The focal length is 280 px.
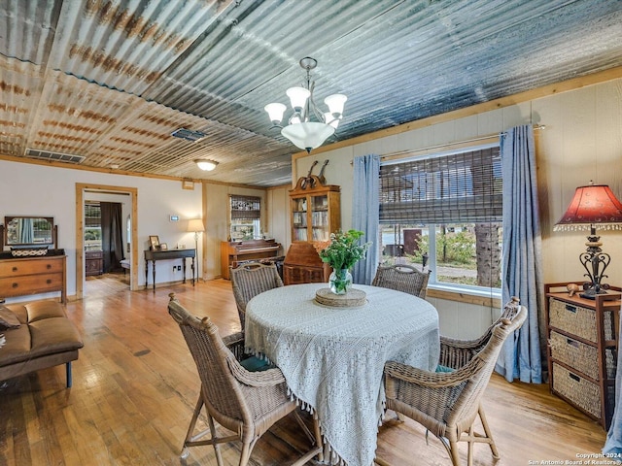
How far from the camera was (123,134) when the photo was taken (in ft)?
12.5

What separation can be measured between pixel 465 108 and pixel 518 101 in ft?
1.51

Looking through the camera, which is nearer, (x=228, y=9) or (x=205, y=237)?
(x=228, y=9)

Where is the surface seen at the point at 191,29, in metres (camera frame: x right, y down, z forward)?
(-0.76, -1.30, 1.82)

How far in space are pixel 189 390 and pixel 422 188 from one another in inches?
121

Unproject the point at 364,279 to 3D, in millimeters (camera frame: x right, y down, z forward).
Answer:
(685, 587, 3617)

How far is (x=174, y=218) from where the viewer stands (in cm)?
674

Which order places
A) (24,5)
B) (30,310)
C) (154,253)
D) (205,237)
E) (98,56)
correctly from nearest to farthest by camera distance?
(24,5)
(98,56)
(30,310)
(154,253)
(205,237)

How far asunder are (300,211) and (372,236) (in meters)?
1.31

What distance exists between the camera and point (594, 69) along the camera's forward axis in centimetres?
227

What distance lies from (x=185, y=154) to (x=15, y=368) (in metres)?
3.63

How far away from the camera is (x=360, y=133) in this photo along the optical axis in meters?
3.78

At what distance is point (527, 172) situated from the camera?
2.50 meters

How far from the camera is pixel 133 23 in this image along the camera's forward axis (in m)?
1.78

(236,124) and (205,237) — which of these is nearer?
(236,124)

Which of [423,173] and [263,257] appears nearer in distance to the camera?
[423,173]

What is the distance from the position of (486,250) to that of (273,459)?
8.93 feet

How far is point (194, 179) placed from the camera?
23.2 feet

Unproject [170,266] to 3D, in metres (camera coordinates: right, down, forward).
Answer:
(-3.32, 0.79, 6.73)

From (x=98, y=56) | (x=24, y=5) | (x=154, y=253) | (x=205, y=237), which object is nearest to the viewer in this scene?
(x=24, y=5)

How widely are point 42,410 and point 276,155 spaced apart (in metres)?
4.16

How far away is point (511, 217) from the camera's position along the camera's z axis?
258cm

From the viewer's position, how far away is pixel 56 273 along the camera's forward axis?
490 centimetres
